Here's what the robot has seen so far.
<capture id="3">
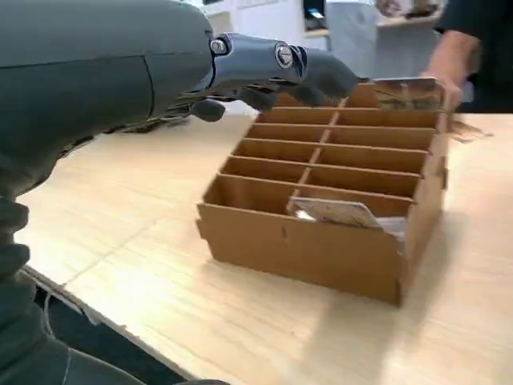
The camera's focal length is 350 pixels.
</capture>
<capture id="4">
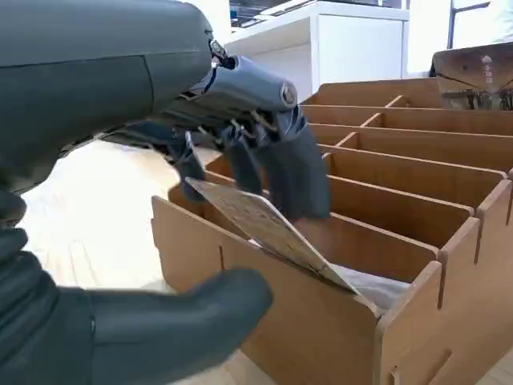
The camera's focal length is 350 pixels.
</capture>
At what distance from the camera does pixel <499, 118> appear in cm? ~18.8 cm.
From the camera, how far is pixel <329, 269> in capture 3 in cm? ~30.7 cm.
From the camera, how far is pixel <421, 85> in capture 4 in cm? ~23.7 cm.
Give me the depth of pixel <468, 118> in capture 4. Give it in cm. ~19.9 cm.
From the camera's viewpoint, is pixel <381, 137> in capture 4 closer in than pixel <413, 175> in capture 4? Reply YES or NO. NO.
